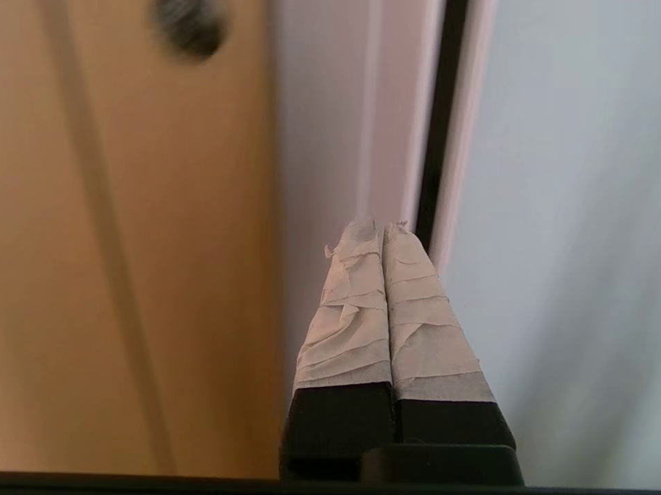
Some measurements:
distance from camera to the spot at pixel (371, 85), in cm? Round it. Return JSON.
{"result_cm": 43}
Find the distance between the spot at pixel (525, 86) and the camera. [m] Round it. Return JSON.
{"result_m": 0.46}
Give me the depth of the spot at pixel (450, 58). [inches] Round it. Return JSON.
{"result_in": 16}
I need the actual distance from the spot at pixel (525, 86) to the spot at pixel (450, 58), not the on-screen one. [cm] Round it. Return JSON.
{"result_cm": 10}
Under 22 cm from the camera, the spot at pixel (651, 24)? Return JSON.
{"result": false}
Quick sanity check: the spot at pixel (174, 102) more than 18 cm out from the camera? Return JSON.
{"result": true}
